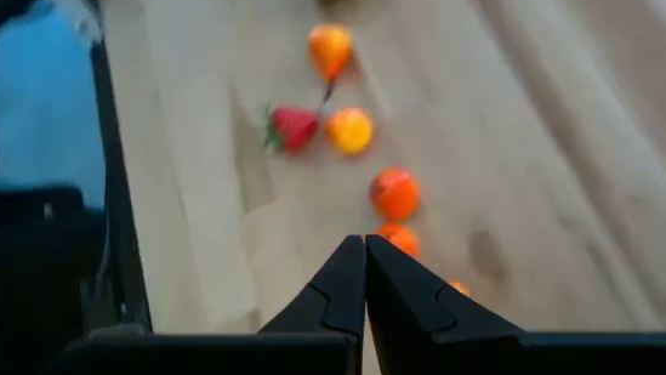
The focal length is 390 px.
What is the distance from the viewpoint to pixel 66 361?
1.35 inches

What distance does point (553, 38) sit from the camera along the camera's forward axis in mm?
250

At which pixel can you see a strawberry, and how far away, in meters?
[291, 128], 0.273 meters

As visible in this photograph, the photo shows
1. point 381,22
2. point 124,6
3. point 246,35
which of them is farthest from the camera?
point 124,6

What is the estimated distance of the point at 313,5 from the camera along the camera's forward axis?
31.9 centimetres

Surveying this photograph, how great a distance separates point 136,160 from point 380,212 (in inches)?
9.18

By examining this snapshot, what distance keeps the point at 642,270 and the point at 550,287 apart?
0.046 metres

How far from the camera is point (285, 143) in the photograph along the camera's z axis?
10.82 inches

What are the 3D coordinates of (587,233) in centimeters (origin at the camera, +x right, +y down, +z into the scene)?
(14.5, 2.6, 22.2)

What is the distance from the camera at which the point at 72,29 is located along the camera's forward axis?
1.385ft

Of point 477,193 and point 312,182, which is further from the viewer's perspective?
point 312,182

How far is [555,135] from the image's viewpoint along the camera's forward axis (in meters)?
0.238

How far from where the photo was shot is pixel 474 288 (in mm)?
237

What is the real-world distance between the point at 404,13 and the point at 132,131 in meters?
0.260

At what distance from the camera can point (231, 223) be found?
0.994ft

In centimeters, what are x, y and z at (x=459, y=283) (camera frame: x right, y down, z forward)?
(7.7, 5.8, 24.0)

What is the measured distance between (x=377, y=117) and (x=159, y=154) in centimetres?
19.6
